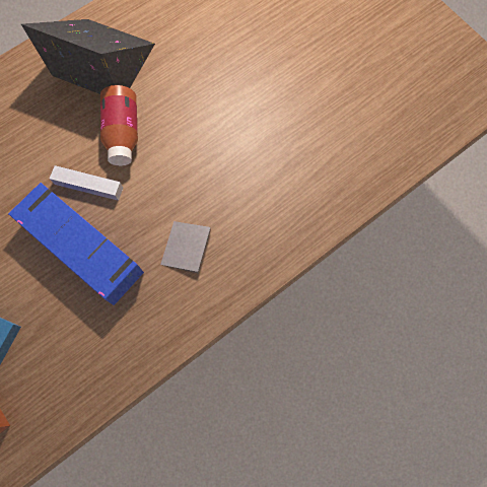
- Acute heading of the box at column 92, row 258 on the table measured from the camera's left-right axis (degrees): 40 degrees
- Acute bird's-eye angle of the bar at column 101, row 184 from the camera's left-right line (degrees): 15 degrees
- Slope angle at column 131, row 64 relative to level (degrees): 90 degrees
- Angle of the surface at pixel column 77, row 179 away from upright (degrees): 89 degrees
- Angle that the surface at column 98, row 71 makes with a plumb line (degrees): 0 degrees
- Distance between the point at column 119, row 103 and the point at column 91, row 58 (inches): 2.5 inches
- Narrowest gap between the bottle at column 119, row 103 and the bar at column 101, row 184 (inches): 0.9 inches
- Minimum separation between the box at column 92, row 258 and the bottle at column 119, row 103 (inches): 3.1 inches
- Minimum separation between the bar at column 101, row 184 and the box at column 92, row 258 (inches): 0.6 inches
